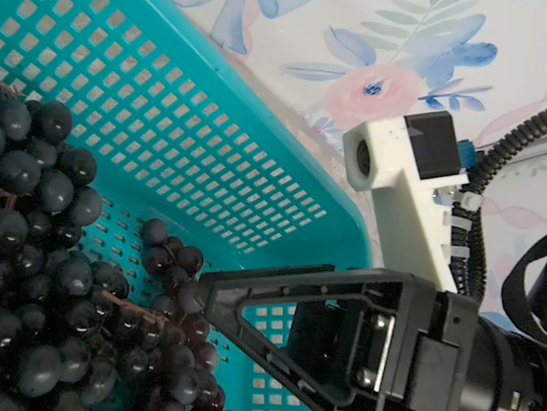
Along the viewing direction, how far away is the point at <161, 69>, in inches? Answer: 9 inches.
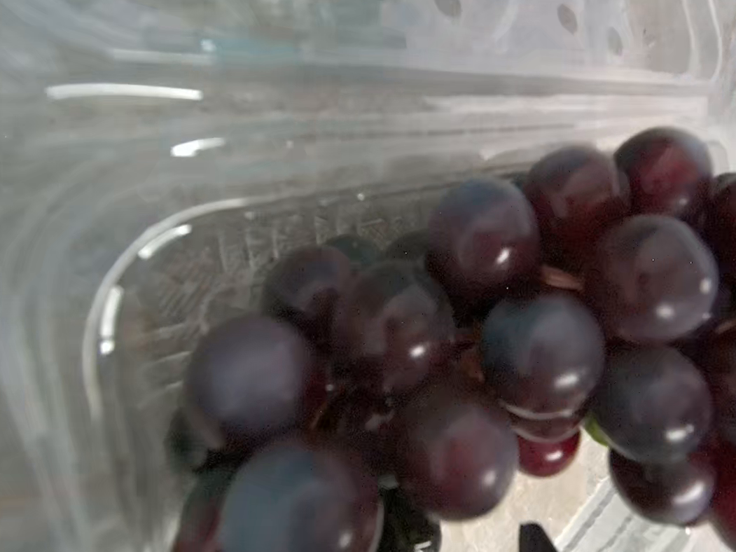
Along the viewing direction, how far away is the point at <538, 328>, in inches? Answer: 3 inches.
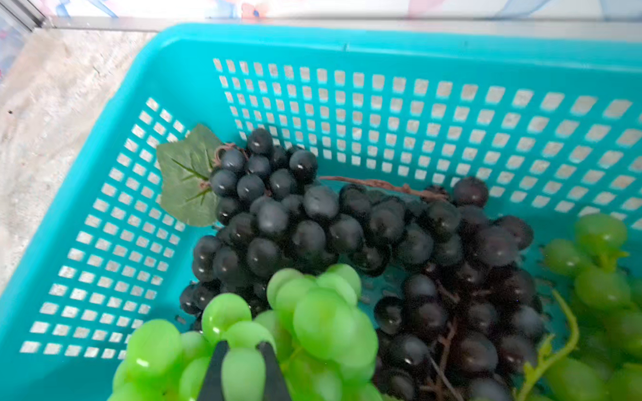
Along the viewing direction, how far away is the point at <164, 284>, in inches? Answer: 9 inches.
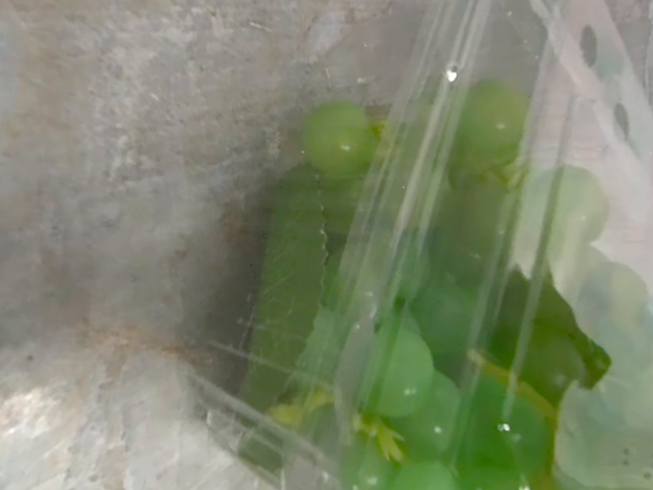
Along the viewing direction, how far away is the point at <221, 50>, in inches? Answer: 6 inches.
